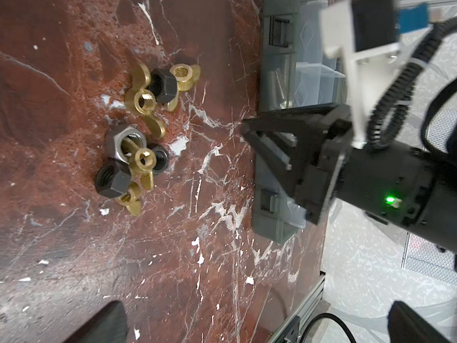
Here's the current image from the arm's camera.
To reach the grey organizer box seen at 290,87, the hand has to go right.
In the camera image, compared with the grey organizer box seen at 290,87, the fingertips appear lower.
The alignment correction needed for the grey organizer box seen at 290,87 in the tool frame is 37 mm right and 32 mm up.
